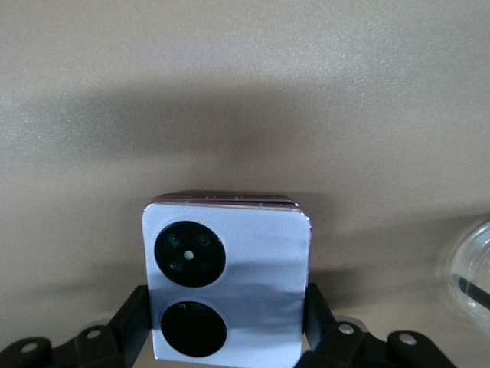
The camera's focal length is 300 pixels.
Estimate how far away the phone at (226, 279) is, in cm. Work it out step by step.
Physical size ≈ 7.2 cm
Opposite edges: (148, 277), (306, 283)
Size in the image = √((306 − 148)² + (283 − 277)²) = 158 px
Depth = focal length × physical size ÷ size in the image = 300 × 7.2 ÷ 158 = 13.7 cm
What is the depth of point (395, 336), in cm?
10.2
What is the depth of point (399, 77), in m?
0.123
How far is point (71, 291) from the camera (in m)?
0.160
